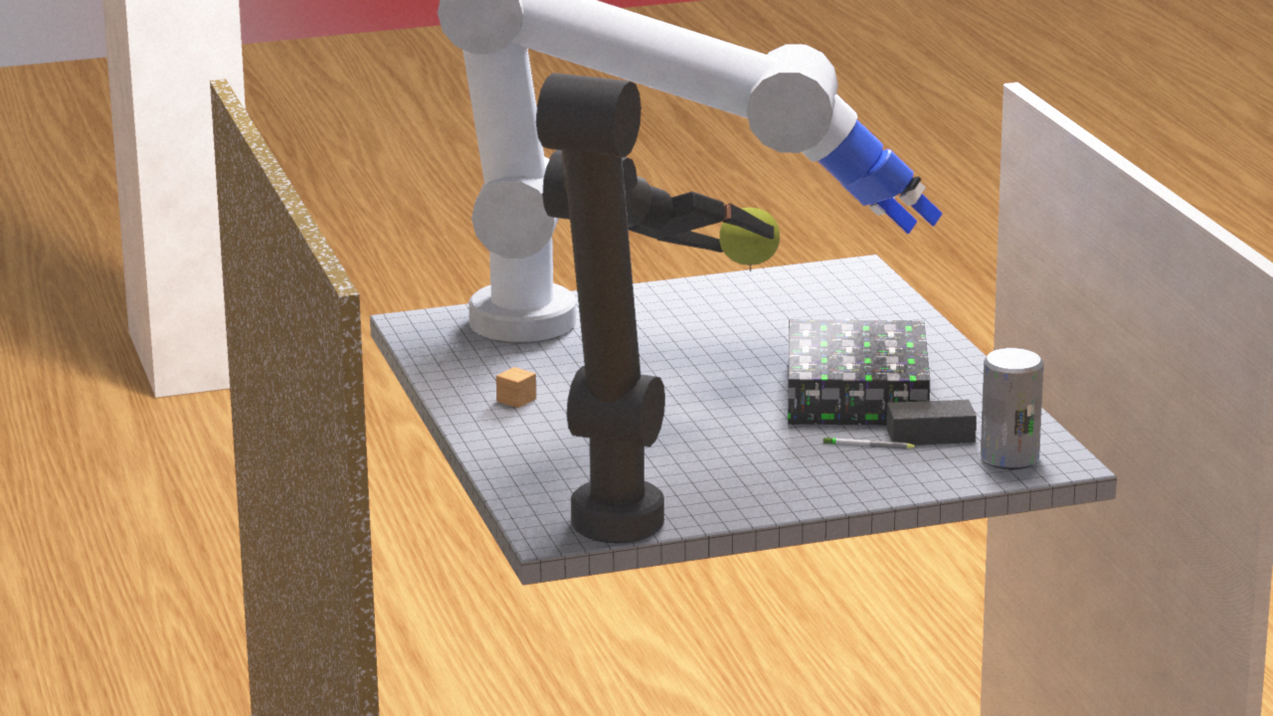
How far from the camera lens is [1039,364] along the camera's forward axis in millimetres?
3396

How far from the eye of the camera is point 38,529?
17.128 feet

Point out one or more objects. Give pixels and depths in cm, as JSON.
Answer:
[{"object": "can", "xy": [1011, 409], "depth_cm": 339.6}, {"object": "cube", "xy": [516, 387], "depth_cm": 359.1}]

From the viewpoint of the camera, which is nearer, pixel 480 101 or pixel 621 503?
pixel 621 503

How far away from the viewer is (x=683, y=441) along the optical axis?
351.0 cm

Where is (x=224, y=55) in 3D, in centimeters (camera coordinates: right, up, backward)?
(-74.0, 54.3, -552.9)

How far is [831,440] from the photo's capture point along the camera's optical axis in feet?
11.463

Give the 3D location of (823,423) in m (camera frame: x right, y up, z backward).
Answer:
(0.216, -0.075, -3.547)

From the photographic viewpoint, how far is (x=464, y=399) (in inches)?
142.80

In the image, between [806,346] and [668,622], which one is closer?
[806,346]

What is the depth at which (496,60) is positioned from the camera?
12.053ft

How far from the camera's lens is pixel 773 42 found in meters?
7.815

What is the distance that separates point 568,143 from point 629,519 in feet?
1.428

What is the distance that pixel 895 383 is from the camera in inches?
138.71

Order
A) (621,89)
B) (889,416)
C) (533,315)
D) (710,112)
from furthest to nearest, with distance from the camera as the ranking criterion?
(710,112), (533,315), (889,416), (621,89)

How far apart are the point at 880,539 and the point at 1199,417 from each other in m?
1.594

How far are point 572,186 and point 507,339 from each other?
2.332 ft

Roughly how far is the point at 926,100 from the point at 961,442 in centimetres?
393.8
